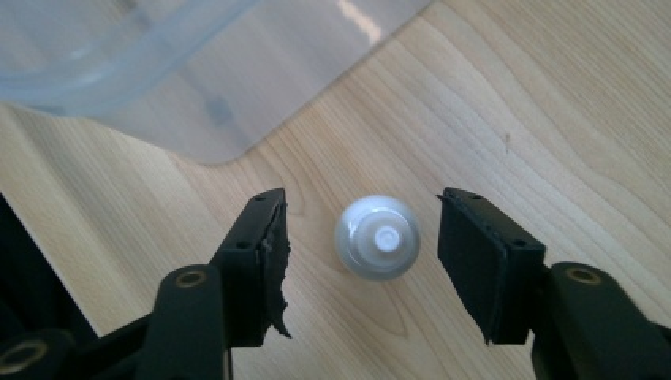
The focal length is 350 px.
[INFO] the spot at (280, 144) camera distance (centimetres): 18
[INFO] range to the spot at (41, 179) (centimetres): 18
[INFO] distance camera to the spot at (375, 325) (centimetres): 16
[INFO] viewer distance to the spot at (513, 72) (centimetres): 17
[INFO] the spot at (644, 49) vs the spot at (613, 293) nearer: spot at (613, 293)
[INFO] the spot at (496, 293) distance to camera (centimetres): 7
